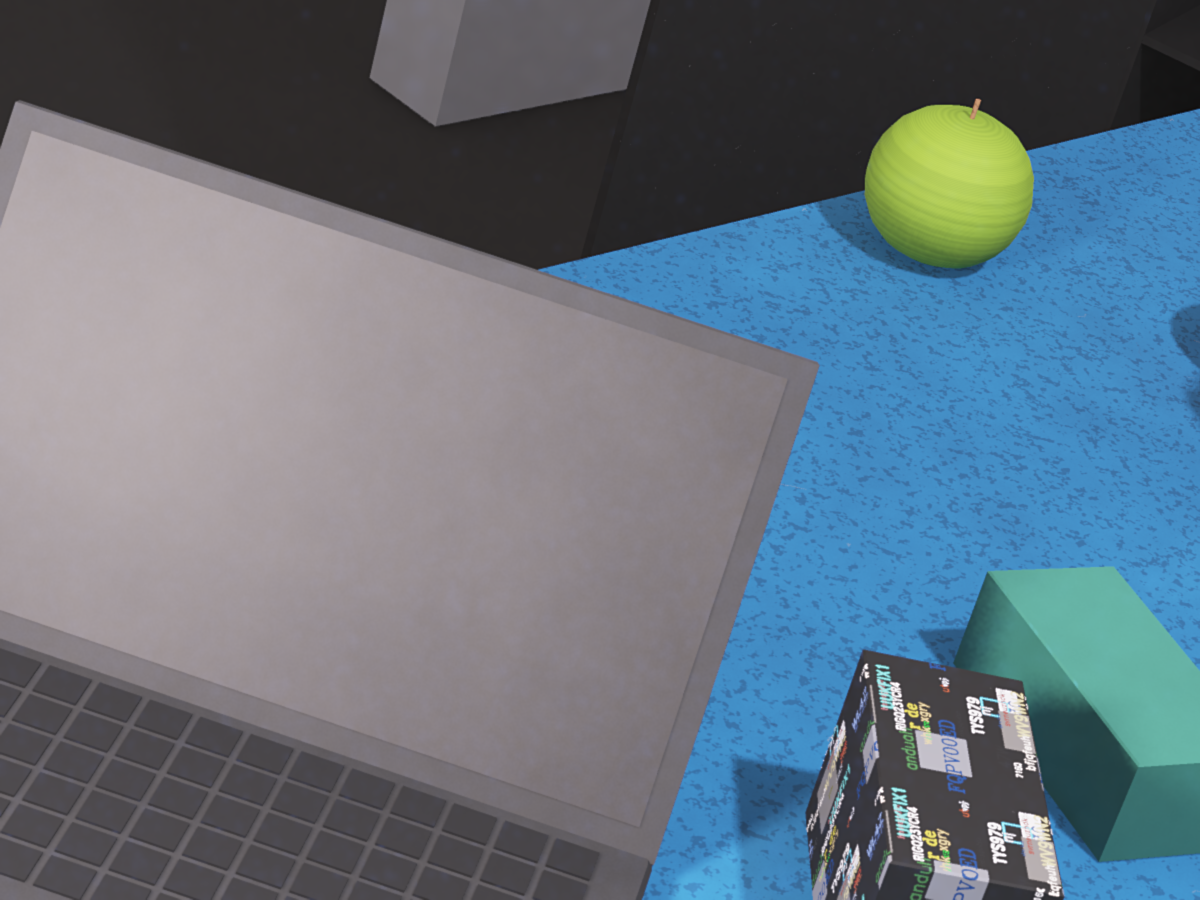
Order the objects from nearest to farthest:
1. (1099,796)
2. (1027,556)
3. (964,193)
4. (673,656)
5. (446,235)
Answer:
(673,656)
(1099,796)
(1027,556)
(964,193)
(446,235)

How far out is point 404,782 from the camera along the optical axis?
43.83 inches

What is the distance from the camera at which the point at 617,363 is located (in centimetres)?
111.0

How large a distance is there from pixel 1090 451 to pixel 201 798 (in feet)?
1.773

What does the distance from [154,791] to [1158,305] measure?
71.2cm

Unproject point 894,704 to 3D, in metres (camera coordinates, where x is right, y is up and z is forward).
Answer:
(0.103, -0.089, 1.109)

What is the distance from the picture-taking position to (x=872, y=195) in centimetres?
156.0

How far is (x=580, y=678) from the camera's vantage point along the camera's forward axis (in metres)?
1.111

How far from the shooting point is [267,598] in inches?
44.07

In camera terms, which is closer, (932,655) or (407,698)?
(407,698)

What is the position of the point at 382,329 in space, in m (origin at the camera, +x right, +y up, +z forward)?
(-0.077, 0.043, 1.117)

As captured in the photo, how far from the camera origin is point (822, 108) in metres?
2.303

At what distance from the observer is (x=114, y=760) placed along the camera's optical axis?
1.084 meters

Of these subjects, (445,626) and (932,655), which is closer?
(445,626)

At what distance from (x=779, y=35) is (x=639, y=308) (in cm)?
117.3

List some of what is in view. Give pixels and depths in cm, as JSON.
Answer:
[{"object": "box", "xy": [931, 790], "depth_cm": 107.1}]

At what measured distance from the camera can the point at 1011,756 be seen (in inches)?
43.27

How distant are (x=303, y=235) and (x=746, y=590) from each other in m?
0.274
